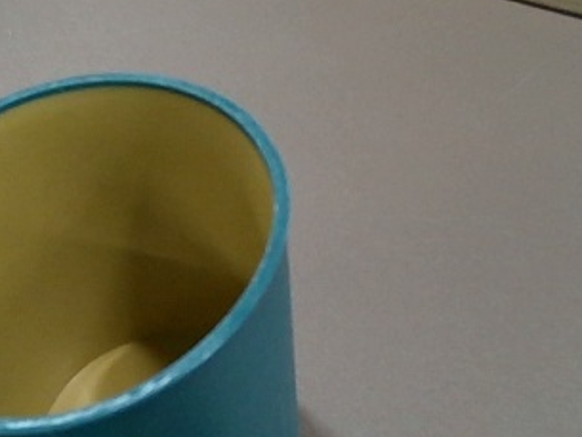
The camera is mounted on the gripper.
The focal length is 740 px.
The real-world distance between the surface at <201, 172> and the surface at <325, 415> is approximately 0.09 m.
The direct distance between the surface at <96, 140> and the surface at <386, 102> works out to 0.16 m.
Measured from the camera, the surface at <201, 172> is 0.15 m away.
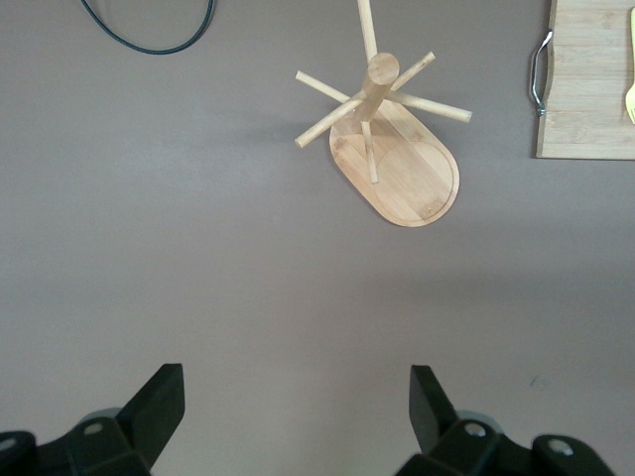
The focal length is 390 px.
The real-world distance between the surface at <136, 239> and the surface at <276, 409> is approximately 0.36 m.
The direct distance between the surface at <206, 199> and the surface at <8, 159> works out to 0.32 m.
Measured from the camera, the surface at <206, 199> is 0.60 m away.
